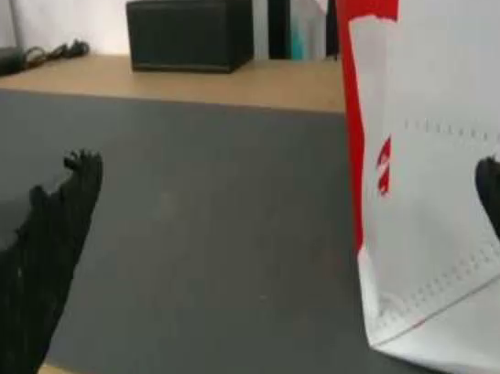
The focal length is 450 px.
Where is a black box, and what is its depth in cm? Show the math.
Pixel: (190, 31)
Edge pixels: (128, 35), (253, 31)
Size in pixels = √((253 − 128)² + (35 − 31)²) = 125 px
True size ≈ 22.9 cm
Depth = focal length × true size ÷ size in pixels = 450 × 22.9 ÷ 125 = 82.4 cm
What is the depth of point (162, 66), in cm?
81.2
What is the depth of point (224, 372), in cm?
24.1
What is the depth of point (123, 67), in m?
0.866
